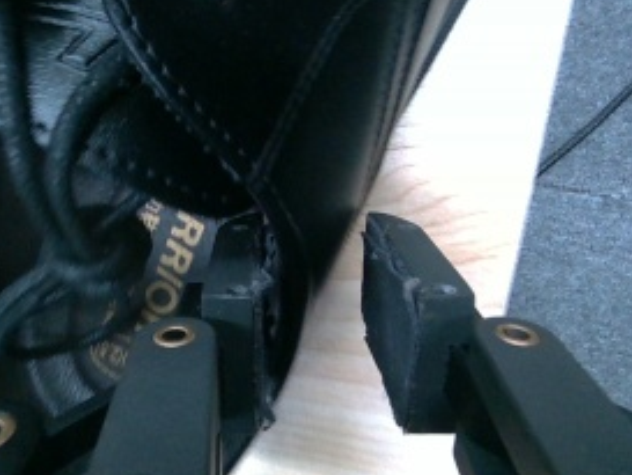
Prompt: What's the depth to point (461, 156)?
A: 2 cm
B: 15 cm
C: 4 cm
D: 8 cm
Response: B

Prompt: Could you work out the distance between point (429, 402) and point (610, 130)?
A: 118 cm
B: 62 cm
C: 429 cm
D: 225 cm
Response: A

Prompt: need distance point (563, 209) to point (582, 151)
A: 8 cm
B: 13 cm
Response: B

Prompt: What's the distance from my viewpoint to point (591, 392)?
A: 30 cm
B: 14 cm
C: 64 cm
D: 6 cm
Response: D

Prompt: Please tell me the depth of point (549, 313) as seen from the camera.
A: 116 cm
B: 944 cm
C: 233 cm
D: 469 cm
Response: A

